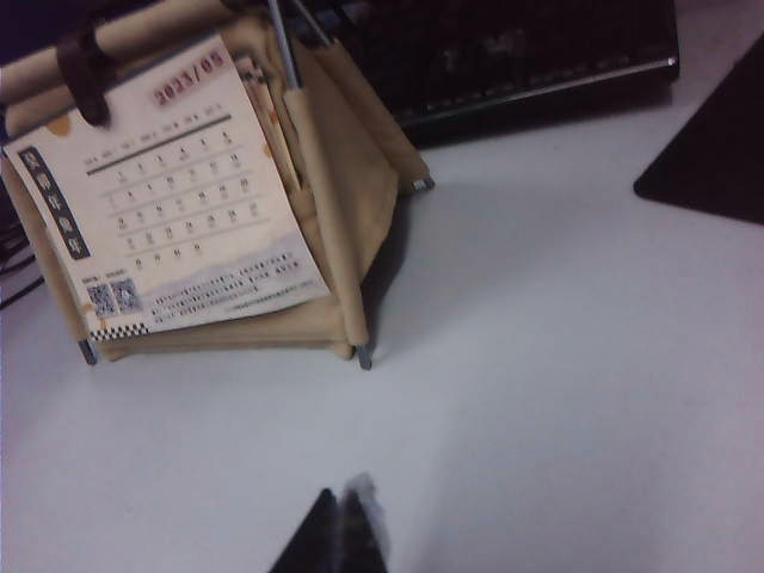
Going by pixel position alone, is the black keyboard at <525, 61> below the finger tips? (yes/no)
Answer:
no
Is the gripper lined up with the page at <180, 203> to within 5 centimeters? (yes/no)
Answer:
no
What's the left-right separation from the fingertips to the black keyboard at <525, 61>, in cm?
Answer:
right: 8.3 centimeters
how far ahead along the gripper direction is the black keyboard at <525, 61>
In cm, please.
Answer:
28.1 centimeters
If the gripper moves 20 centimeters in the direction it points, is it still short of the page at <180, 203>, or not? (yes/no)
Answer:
no
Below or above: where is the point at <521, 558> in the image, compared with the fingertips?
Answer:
below
